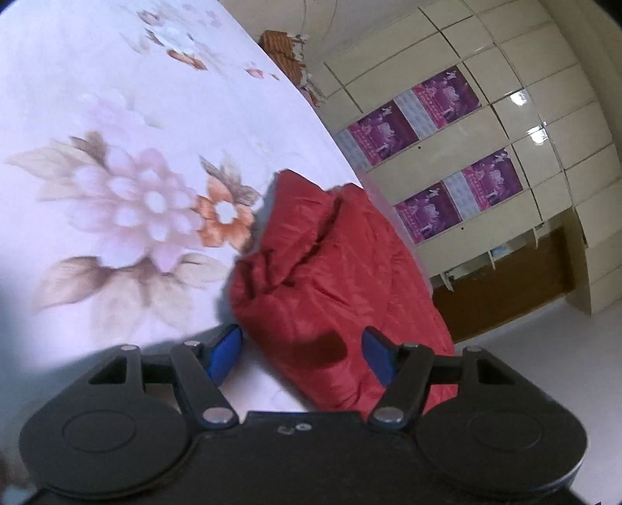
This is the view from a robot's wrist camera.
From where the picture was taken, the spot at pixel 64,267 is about 3 in away.
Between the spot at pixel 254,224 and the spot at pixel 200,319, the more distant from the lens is the spot at pixel 254,224.
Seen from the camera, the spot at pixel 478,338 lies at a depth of 116 in.
